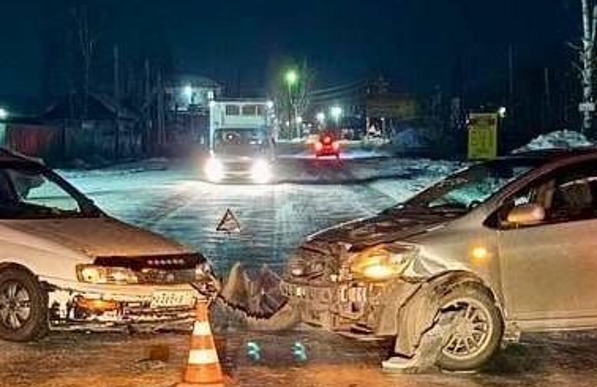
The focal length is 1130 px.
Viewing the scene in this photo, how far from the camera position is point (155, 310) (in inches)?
367

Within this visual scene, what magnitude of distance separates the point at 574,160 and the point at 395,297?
1.86m

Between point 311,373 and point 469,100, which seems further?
point 469,100

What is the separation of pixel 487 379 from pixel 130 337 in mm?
3367

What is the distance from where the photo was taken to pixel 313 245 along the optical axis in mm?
9075

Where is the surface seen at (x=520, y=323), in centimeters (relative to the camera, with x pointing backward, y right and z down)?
(-844, 167, 97)

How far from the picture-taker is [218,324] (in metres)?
10.5

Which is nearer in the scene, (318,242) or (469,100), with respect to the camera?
(318,242)

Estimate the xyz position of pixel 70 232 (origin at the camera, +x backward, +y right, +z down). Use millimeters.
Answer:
(-9634, -1940, 338)

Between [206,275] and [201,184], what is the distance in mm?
29246

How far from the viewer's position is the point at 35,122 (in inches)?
2966

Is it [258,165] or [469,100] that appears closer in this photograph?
[258,165]

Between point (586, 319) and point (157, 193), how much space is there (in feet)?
81.3

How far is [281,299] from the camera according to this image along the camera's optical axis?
408 inches

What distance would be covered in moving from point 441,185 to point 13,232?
368 centimetres

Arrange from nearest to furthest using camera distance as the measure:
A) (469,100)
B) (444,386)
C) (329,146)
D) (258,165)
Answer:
(444,386), (258,165), (329,146), (469,100)

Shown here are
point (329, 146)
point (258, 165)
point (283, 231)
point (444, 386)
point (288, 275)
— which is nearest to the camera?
point (444, 386)

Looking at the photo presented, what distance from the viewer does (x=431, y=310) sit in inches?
325

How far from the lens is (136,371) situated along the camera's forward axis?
843 cm

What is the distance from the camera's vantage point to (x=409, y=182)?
3673 centimetres

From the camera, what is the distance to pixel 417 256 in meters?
8.31

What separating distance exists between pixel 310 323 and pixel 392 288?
2.98ft

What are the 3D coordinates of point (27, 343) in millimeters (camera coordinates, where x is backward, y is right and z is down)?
(-9422, -2262, 1254)
